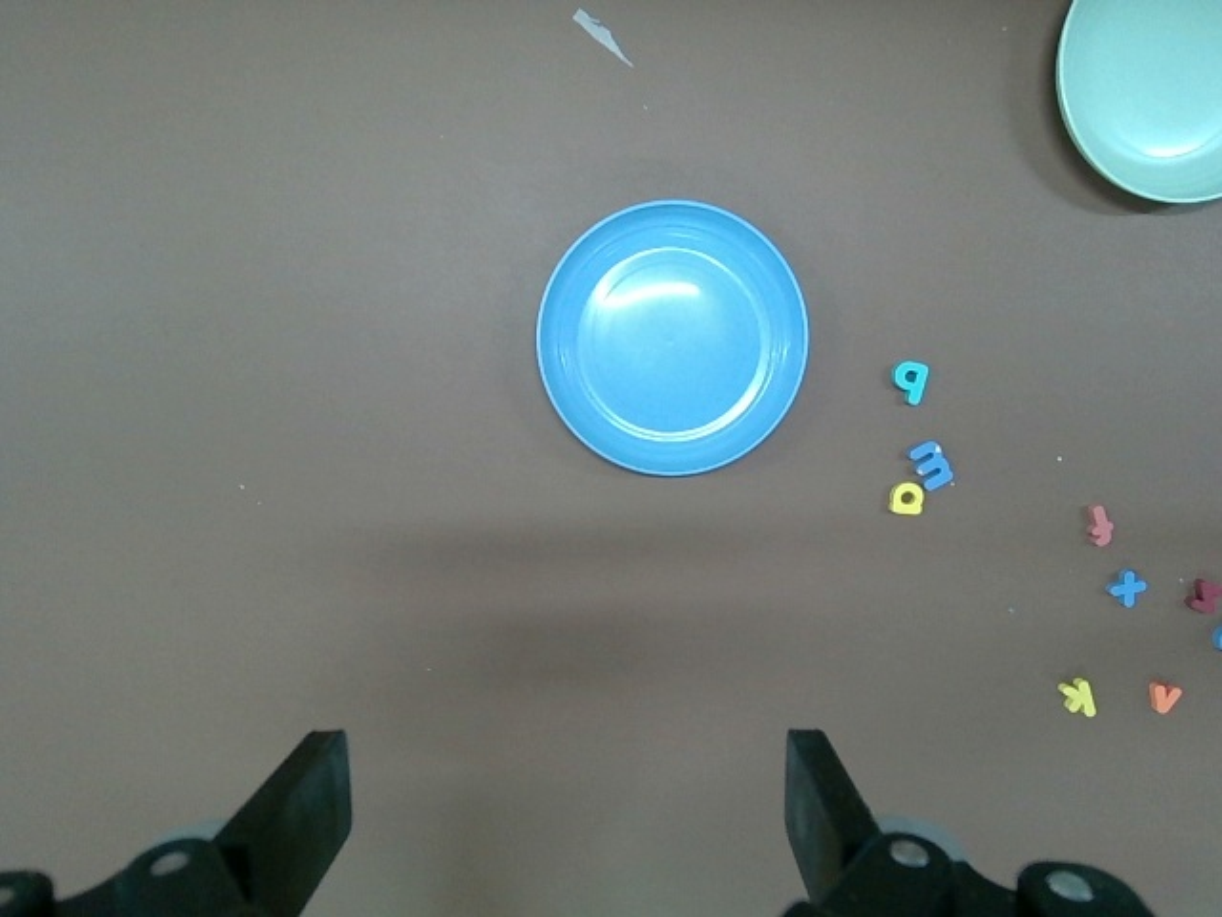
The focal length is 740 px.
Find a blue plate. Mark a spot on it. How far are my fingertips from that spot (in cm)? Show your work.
Where the fingertips would meet: pixel (570, 746), depth ≈ 16.4 cm
Blue plate: pixel (673, 314), depth ≈ 54.9 cm
Ahead = object depth − fingertip depth = 54.9 − 16.4 = 38.5 cm
Right of the fingertips ≈ 5.2 cm
Down from the fingertips ≈ -17.5 cm
Total distance = √(ahead² + right² + down²) = √(38.5² + 5.2² + (-17.5)²) = 42.6 cm
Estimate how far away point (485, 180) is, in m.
0.539
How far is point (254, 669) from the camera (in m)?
0.585
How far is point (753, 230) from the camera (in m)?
0.525
